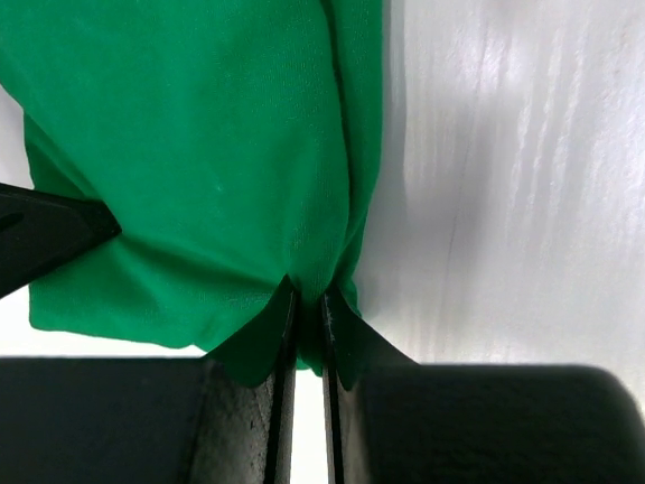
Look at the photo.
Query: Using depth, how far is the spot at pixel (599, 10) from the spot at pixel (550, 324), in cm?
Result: It comes to 8.1 centimeters.
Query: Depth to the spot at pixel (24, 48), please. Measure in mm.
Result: Roughly 156 millimeters from the viewpoint.
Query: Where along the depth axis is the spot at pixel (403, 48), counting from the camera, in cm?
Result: Depth: 11.5 centimeters.
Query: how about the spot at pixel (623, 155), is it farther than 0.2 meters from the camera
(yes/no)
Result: no
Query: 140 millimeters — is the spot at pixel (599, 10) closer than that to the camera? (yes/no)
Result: yes
